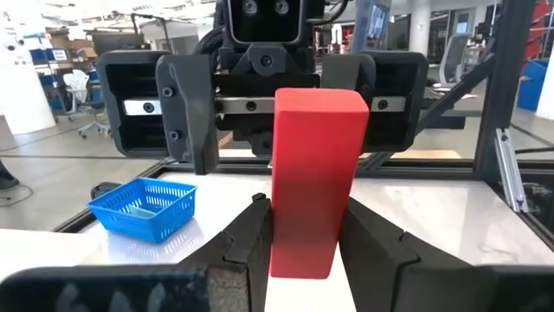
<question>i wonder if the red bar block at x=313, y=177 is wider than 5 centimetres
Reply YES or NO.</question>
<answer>NO</answer>
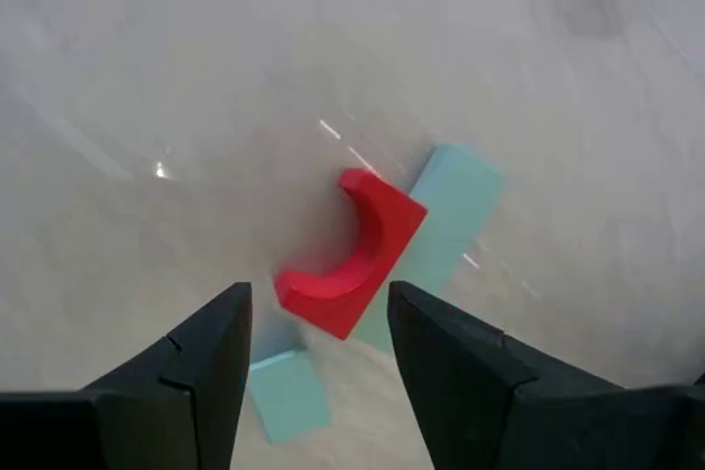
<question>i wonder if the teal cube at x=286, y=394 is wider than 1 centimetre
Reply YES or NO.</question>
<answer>YES</answer>
